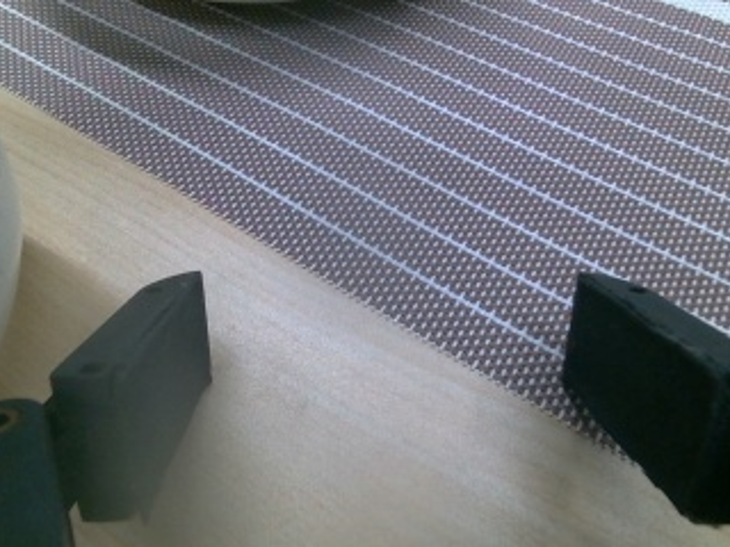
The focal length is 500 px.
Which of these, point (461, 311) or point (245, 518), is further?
point (461, 311)

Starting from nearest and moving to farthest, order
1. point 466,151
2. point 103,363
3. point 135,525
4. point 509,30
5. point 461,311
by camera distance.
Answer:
1. point 103,363
2. point 135,525
3. point 461,311
4. point 466,151
5. point 509,30

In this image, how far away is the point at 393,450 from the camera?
97 millimetres

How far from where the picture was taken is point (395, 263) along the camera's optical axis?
0.12m

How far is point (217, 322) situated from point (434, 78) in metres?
0.10

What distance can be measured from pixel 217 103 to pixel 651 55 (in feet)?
0.44

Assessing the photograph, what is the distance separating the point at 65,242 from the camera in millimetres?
117

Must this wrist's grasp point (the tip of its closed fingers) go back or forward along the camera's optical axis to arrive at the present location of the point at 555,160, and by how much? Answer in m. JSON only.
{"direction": "forward", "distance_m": 0.023}

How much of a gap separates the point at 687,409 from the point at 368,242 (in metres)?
0.07

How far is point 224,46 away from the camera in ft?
0.50

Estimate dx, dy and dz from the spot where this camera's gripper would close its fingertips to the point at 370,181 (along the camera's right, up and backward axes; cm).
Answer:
(-0.2, 3.0, -1.7)

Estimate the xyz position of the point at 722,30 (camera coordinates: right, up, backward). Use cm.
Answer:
(11.7, 8.0, -16.6)

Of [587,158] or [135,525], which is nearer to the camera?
[135,525]

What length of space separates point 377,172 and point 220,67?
6.2cm

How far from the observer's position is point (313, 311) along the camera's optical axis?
0.11 meters

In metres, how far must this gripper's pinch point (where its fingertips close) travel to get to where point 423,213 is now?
0.03

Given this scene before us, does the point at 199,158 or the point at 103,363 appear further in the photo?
the point at 199,158

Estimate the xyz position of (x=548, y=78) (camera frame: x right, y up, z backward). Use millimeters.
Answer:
(55, 59, -151)

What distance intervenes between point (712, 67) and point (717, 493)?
144 mm

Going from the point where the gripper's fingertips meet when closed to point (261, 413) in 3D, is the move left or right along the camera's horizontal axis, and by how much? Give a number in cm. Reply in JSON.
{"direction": "left", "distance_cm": 2.5}

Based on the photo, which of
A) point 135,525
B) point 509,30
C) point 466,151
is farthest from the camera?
point 509,30

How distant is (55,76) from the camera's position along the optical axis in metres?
0.14

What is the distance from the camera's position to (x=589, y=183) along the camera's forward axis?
5.19 inches

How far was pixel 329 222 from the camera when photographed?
12.3 cm

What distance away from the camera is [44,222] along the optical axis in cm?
11.9

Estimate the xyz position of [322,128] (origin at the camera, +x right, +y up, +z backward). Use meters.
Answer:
(-0.012, 0.040, -0.138)

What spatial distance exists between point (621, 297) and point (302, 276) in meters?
0.07
